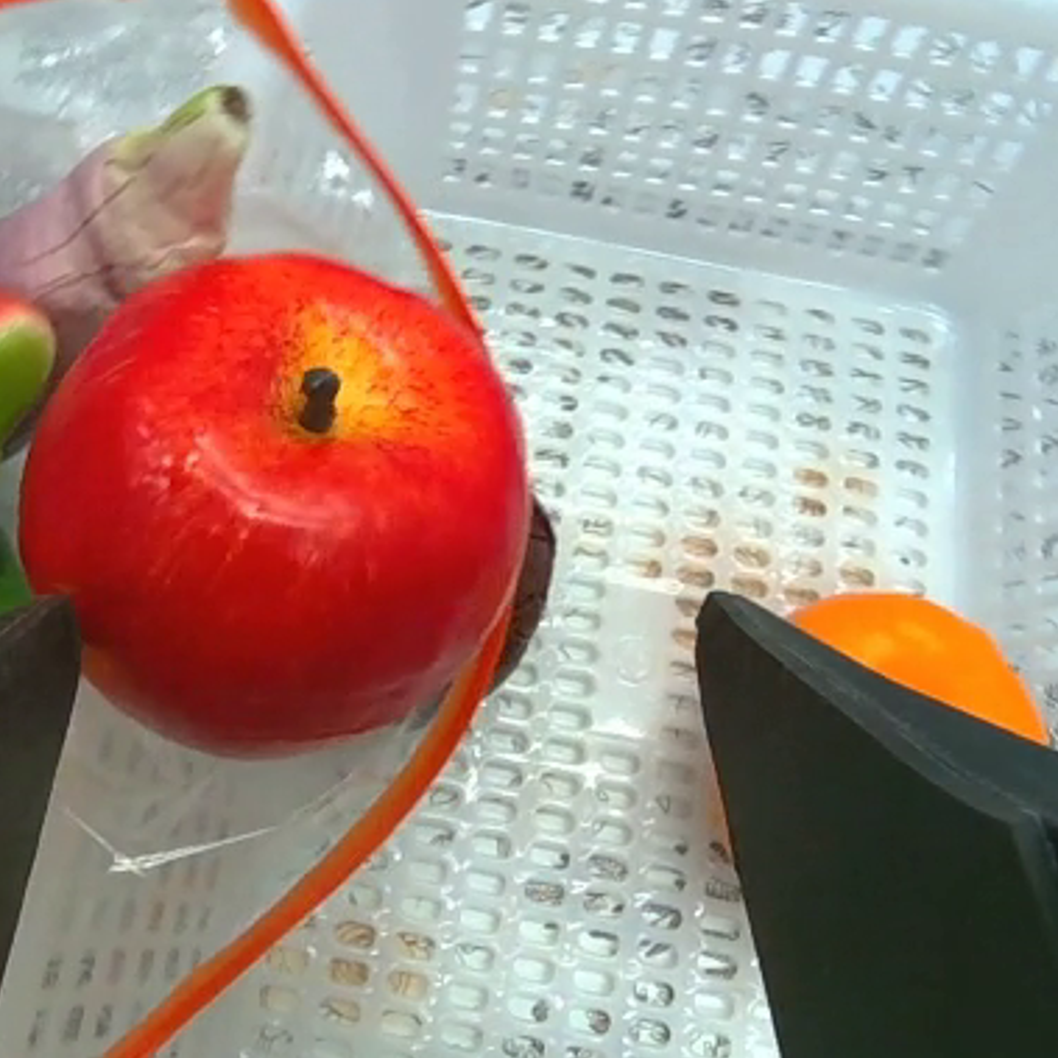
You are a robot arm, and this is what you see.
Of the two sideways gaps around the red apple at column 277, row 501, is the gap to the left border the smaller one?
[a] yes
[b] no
[a]

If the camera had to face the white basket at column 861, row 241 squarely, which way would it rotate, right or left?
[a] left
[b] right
[b]

